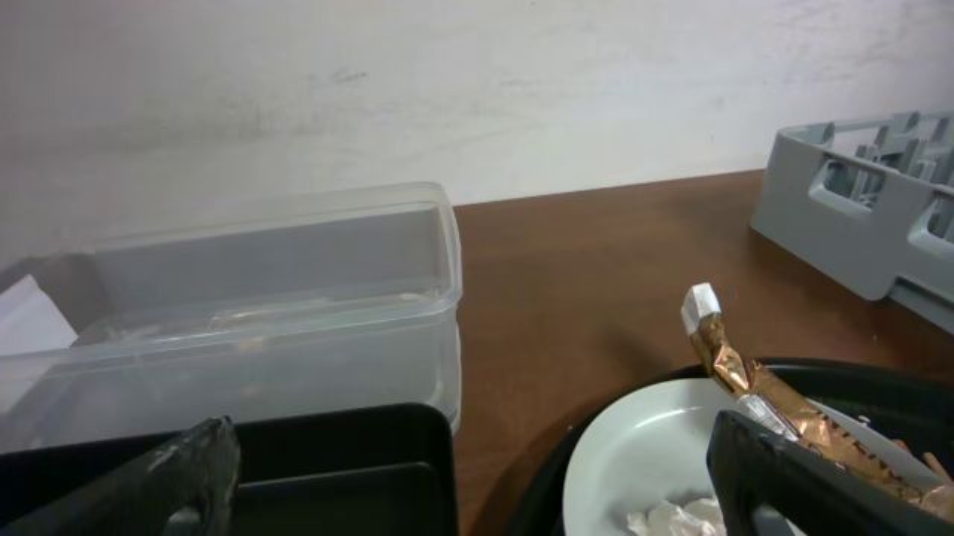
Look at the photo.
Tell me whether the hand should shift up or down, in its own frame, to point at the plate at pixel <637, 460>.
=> Down.
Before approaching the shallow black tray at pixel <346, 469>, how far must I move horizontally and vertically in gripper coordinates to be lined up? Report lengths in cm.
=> Left by 7.9 cm and down by 16.5 cm.
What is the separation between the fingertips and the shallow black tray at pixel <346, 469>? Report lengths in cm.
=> 22.9 cm.
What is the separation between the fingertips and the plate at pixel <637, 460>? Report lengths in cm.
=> 21.3 cm.
